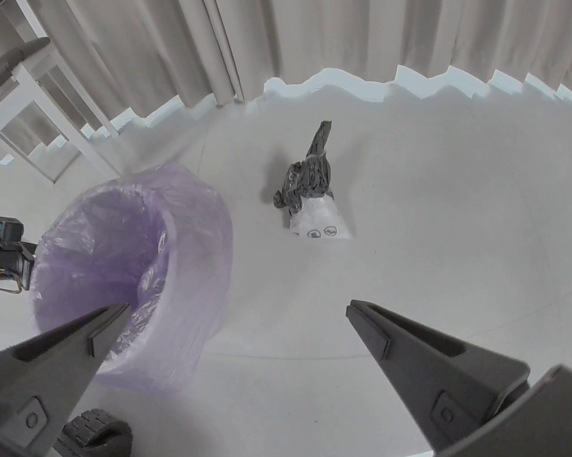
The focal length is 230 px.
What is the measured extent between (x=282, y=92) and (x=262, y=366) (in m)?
0.726

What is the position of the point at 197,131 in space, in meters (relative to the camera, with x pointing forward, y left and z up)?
(0.621, 0.259, 0.291)

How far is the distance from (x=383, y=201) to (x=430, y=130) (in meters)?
0.276

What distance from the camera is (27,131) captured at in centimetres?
60.8

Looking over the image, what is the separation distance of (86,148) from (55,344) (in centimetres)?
49.9

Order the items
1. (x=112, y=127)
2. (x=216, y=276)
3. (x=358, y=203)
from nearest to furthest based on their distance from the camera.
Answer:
1. (x=216, y=276)
2. (x=358, y=203)
3. (x=112, y=127)

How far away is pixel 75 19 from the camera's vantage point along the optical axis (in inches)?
13.49

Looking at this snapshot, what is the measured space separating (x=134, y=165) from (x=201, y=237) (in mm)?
544

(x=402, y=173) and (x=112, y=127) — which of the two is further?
(x=112, y=127)

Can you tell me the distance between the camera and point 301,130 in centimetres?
58.1

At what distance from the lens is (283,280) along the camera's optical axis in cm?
42.2

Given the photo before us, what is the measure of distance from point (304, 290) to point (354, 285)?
0.087m

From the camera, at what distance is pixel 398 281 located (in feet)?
1.326

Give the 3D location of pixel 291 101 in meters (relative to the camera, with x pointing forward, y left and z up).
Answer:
(0.642, -0.028, 0.380)

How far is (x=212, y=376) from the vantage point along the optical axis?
0.355m

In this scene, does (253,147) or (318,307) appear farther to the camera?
(253,147)

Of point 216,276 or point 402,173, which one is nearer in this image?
point 216,276

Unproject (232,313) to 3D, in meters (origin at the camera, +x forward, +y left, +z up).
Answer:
(0.402, 0.091, -0.154)

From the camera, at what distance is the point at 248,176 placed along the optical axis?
0.528 m

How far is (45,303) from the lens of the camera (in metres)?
0.187

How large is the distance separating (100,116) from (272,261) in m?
0.753

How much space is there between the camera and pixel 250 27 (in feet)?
1.471

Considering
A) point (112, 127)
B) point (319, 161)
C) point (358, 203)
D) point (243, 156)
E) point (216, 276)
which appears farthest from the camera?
point (112, 127)
